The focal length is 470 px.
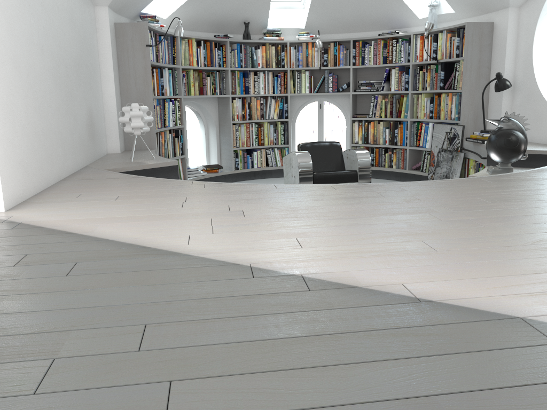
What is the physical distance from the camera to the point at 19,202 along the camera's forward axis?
267 cm

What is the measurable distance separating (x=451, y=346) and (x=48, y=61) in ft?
10.5

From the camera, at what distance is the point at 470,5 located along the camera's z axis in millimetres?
5712

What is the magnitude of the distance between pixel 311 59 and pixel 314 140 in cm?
2546

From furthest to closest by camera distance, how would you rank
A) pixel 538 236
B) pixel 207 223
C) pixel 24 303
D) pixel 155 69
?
pixel 155 69
pixel 207 223
pixel 538 236
pixel 24 303

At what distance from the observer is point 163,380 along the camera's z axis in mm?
966

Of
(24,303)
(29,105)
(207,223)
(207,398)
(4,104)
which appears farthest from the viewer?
(29,105)

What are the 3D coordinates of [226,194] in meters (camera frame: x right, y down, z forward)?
(-0.28, 0.02, 2.80)

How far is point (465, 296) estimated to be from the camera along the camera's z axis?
1.33m

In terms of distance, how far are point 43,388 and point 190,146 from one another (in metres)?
27.2

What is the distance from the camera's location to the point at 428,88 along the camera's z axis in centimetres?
634

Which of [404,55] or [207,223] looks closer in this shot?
[207,223]

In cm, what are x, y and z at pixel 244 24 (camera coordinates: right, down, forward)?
(-42, -241, 686)

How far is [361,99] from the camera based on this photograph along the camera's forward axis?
24.0 ft

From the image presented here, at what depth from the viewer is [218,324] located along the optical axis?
120 cm

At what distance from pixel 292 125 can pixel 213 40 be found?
1943 mm

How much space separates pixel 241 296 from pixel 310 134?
31291 mm

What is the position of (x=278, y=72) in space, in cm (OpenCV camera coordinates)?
(8, -182, 732)

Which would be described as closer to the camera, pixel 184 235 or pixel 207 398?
pixel 207 398

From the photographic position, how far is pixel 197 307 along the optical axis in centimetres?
130

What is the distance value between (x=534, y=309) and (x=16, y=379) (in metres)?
1.25

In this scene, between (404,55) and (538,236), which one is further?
(404,55)

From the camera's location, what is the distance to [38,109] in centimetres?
303
